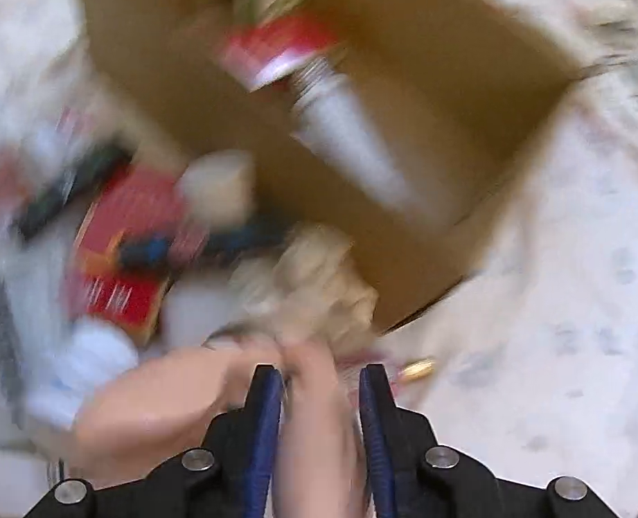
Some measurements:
Prompt: Tell me how far it is between the cardboard box at pixel (456, 33) and the peach-handled clippers at pixel (317, 497). In inches, please.
Response: 10.8

Prompt: What is the true 3D distance from pixel (168, 444) to pixel (251, 516)? In inches, please.
Response: 1.8

Prompt: I'd like the distance from the camera to pixel (429, 133). In inches, please.
Response: 11.3

Prompt: Along the viewing direction, how far away is the peach-handled clippers at pixel (317, 497)? In inches, please.
Response: 3.7

